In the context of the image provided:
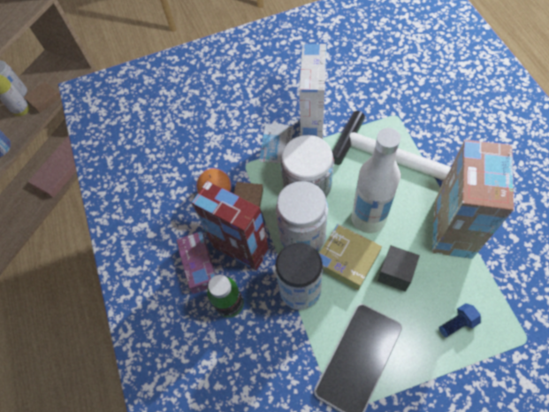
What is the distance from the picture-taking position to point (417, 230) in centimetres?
78.8

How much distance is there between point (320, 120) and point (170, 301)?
38.4cm

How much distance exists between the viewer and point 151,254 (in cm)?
80.3

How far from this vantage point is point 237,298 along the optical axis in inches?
27.37

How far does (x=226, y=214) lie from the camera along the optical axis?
0.65 meters

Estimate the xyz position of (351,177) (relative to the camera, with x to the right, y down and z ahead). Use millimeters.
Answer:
(138, -51, 844)

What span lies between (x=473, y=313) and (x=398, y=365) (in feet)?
0.44

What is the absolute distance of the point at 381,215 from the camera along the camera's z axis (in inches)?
28.90

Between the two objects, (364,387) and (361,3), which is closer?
(364,387)

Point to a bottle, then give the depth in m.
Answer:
(224,296), 0.674 m

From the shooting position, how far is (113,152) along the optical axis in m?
0.91

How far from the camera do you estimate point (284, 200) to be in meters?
0.70

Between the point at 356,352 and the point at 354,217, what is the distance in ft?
0.71

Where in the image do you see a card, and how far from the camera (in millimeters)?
[275,142], 890 millimeters

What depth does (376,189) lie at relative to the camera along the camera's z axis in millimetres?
666

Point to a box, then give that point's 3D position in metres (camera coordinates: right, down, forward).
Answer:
[232,225], at (-0.058, 0.026, 0.641)

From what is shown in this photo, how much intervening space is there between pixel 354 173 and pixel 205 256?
303 millimetres

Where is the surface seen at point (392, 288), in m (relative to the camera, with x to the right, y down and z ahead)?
(0.187, 0.132, 0.744)

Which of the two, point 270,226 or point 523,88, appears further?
point 523,88
